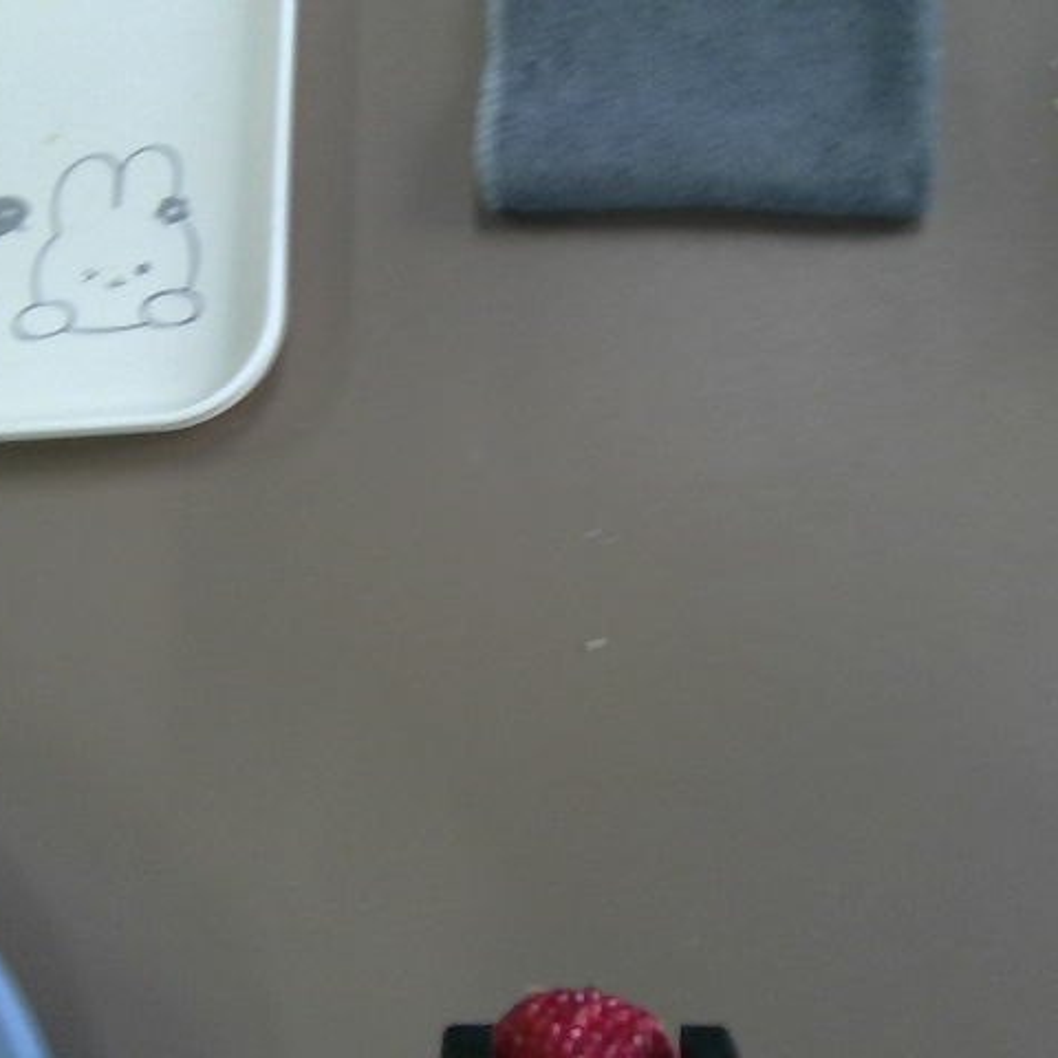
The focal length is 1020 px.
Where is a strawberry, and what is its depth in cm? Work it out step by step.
Location: (567, 1023)
Edge pixels: (499, 1023), (660, 1023)
Span in the image = 660 - 499 = 161 px
Actual span ≈ 2.4 cm
Depth = focal length * actual span / span in the image = 1020 * 2.4 / 161 = 15.2 cm
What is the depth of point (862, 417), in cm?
26.2
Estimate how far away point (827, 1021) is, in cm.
22.7
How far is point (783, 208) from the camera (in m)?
0.273
